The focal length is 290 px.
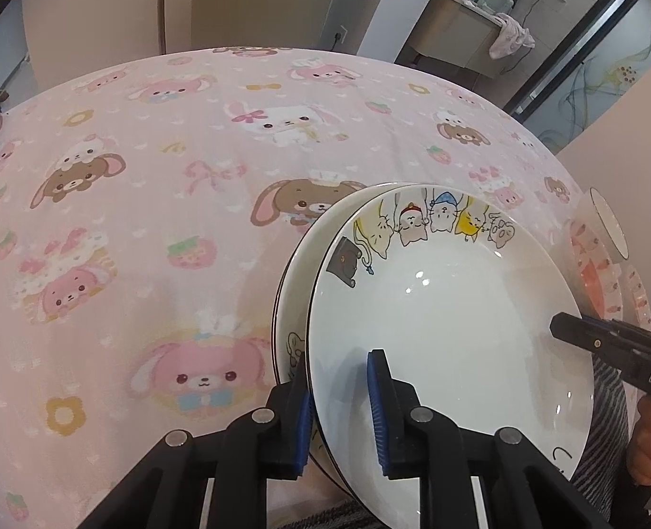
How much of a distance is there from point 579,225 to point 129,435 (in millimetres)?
407

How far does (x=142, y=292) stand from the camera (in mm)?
147

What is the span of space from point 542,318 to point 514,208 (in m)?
0.156

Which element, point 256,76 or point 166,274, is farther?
point 256,76

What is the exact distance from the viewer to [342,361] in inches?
4.62

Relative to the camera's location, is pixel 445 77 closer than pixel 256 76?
No

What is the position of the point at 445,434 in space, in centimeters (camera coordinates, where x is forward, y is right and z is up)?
(6.2, 3.1, -4.4)

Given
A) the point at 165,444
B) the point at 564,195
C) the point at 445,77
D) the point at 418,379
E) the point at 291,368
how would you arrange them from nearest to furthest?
the point at 165,444 → the point at 291,368 → the point at 418,379 → the point at 564,195 → the point at 445,77

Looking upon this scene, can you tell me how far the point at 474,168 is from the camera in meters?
0.281

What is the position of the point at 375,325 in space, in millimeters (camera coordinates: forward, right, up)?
(141, 24, -30)

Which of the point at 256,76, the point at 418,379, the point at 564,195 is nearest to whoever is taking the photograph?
the point at 418,379

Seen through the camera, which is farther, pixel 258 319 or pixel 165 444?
pixel 258 319

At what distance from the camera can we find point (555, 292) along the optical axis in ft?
0.542

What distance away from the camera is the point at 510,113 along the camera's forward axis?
5.399 feet

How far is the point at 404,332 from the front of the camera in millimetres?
149

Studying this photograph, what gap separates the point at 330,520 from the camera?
0.103 meters

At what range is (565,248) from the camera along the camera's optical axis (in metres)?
0.188

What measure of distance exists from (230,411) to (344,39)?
1.630m

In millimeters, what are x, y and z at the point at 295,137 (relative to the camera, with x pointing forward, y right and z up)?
(225, -26, 105)

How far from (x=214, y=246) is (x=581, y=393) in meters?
0.272

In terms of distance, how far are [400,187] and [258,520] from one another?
158 millimetres

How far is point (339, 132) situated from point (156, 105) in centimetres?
17.7

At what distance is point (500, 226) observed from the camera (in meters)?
0.179
